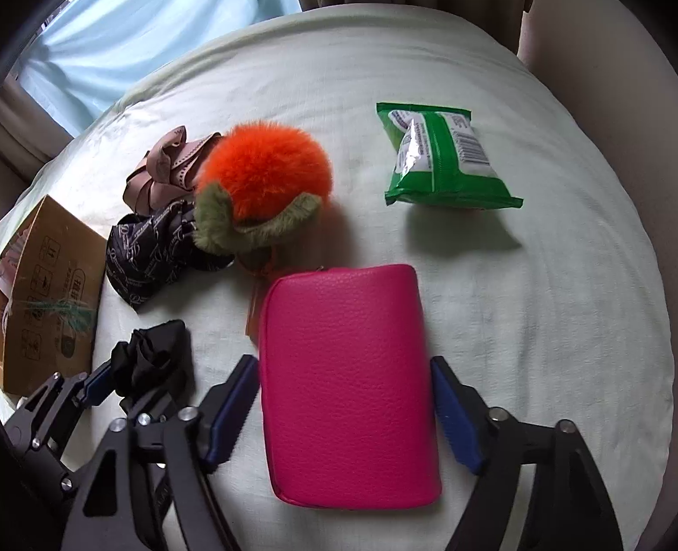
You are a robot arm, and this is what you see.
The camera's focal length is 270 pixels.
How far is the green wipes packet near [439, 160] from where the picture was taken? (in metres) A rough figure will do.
0.12 m
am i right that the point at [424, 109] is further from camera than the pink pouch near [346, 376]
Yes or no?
yes
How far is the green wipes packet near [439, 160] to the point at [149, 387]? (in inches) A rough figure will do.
8 in
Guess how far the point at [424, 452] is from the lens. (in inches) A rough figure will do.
3 in
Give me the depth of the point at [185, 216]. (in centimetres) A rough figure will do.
14 cm
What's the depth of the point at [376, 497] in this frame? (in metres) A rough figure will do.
0.06 m
